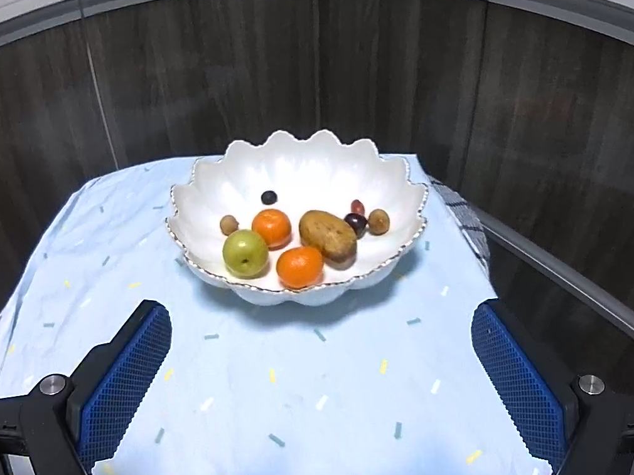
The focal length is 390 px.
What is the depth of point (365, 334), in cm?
34.1
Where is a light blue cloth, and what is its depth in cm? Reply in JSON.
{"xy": [303, 388], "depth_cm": 29.6}
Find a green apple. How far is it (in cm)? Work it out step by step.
Position in the image: (245, 253)
Edges: (222, 254), (268, 254)
Size in pixels = 268 - 222 = 46 px
Physical size ≈ 4.7 cm
Distance = focal length · physical size / size in pixels = 390 · 4.7 / 46 = 39.8 cm
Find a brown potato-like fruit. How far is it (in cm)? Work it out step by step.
Position in the image: (328, 235)
Edges: (302, 215), (355, 259)
Size in pixels = √((355 - 302)² + (259 - 215)²) = 69 px
Physical size ≈ 7.5 cm
Distance = focal length · physical size / size in pixels = 390 · 7.5 / 69 = 42.4 cm
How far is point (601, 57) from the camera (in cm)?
32.5
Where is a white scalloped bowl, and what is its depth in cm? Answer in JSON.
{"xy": [303, 162], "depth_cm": 52.7}
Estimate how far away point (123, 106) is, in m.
0.59
